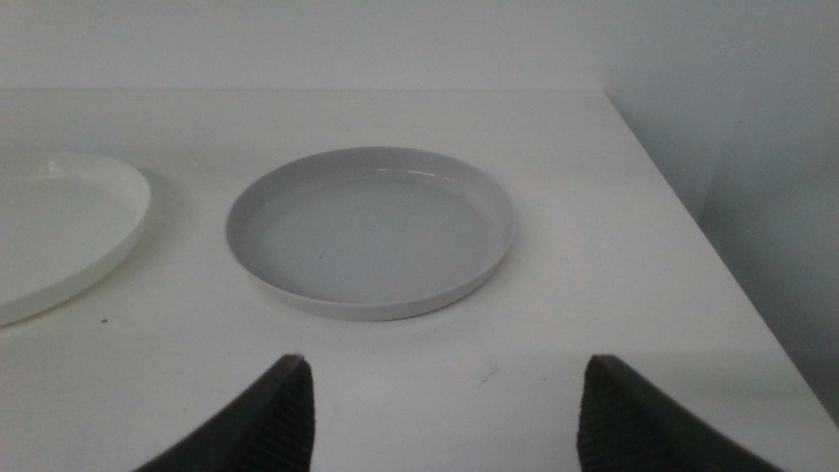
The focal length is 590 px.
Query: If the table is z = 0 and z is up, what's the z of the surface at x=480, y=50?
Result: approx. 4.1 cm
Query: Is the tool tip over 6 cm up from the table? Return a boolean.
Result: true
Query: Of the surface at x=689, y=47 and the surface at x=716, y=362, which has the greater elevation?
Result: the surface at x=689, y=47
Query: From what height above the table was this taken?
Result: approx. 23.7 cm
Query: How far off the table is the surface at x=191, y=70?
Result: approx. 1.7 cm
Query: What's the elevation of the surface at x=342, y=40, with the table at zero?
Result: approx. 4.9 cm
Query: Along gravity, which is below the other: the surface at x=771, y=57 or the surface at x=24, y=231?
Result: the surface at x=24, y=231
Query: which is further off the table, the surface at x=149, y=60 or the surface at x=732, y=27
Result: the surface at x=732, y=27
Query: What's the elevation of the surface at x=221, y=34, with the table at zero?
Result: approx. 5.4 cm
